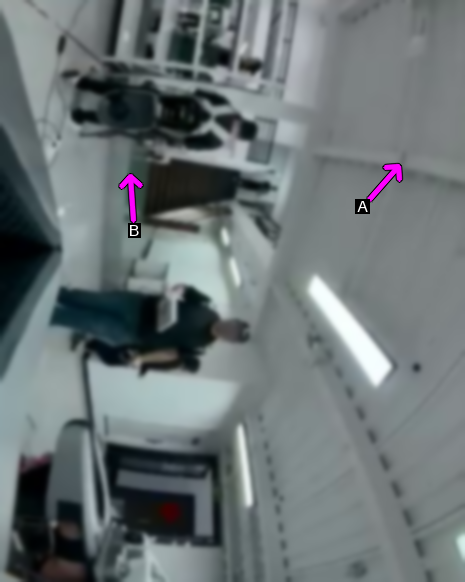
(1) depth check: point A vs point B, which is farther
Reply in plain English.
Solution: It's point B.
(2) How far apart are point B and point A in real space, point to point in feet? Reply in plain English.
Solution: ~10.6 feet
